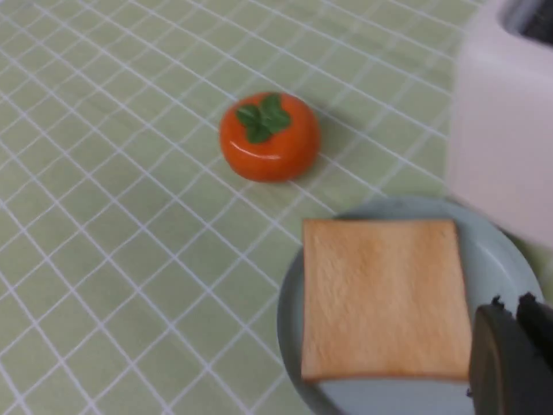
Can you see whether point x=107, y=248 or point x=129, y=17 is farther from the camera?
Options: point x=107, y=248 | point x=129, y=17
point x=129, y=17
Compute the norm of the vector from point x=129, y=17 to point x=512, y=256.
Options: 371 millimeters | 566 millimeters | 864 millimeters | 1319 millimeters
566 millimeters
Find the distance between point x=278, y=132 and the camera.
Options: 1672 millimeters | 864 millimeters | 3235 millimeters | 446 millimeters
446 millimeters
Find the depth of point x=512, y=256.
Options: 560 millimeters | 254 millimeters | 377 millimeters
377 millimeters
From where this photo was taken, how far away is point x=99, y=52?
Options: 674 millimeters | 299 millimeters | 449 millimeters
674 millimeters
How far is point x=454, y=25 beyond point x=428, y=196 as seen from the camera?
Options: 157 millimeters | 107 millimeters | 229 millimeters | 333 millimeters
107 millimeters
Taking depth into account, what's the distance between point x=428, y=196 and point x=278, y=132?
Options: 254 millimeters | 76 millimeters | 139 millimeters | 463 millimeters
139 millimeters
